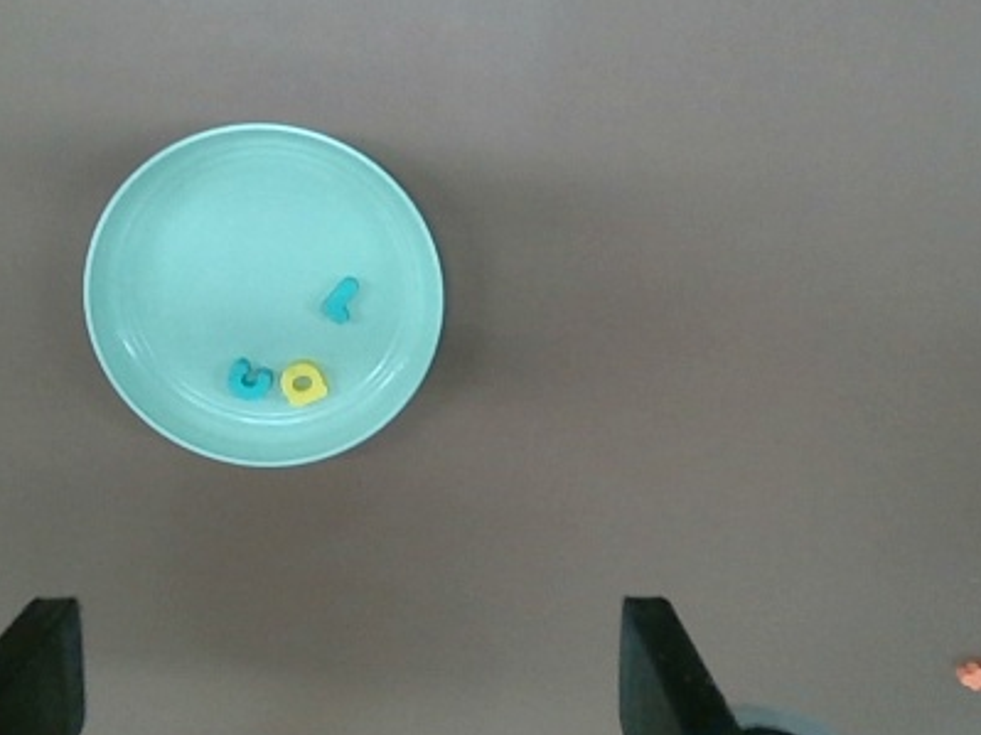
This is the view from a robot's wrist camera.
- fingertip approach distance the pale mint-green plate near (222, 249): 38.2 cm
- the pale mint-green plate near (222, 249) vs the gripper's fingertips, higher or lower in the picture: higher
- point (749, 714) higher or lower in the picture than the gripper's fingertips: lower
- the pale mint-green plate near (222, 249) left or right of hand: left
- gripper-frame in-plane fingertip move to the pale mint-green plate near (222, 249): left: 9.9 cm, up: 3.6 cm
